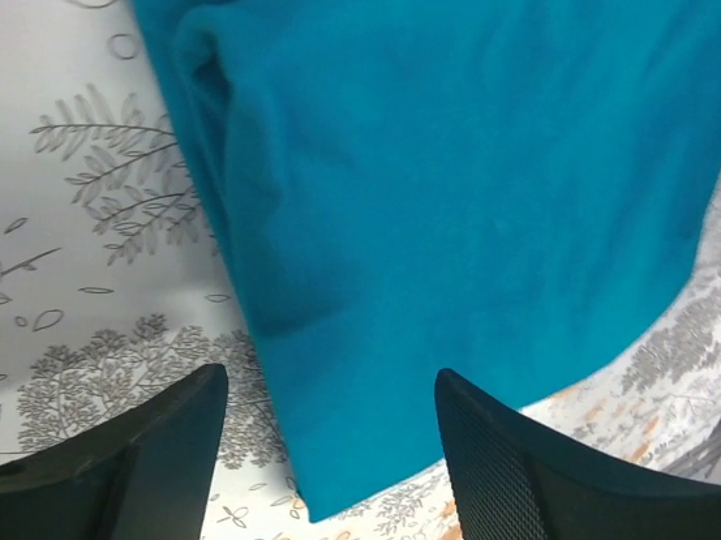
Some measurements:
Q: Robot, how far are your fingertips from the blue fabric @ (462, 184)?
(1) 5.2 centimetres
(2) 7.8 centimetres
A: 2
